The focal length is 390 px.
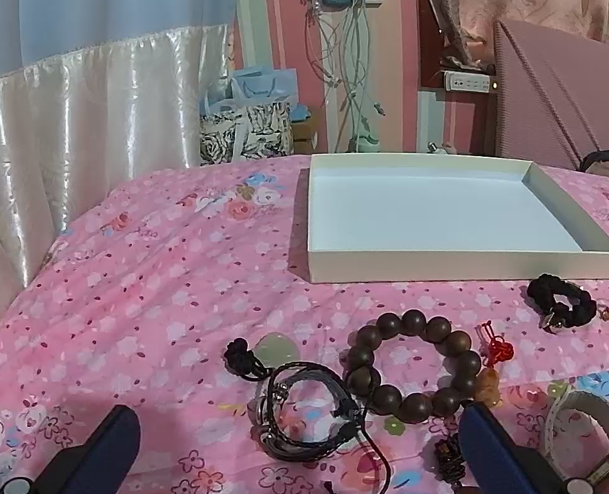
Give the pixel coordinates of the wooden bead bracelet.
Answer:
(414, 364)

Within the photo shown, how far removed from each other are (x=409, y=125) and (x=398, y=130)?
3.9 cm

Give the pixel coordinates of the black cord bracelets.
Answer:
(303, 414)

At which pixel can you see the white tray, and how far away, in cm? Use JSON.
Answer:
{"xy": [434, 271], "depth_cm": 32.3}

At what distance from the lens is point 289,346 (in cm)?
27.5

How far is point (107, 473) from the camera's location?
7.5cm

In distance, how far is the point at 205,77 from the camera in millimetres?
1114

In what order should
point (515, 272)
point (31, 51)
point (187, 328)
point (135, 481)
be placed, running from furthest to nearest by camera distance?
point (31, 51), point (515, 272), point (187, 328), point (135, 481)

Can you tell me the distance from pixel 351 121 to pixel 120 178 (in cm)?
78.1

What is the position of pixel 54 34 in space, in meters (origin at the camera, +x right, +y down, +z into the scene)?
(-0.327, -0.302, 0.385)

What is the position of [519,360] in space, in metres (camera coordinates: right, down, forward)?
(0.160, 0.079, 0.247)

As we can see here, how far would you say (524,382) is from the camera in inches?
9.04

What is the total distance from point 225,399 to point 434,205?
33.2cm

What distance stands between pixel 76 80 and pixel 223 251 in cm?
33.4

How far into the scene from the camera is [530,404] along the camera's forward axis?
212 mm

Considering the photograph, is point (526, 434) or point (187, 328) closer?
point (526, 434)

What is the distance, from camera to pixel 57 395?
0.754ft

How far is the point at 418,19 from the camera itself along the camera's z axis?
3.235 ft

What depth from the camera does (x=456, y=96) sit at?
110.8 cm

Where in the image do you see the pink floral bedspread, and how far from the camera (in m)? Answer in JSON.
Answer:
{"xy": [184, 301], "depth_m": 0.319}

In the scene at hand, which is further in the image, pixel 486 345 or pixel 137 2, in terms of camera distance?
pixel 137 2
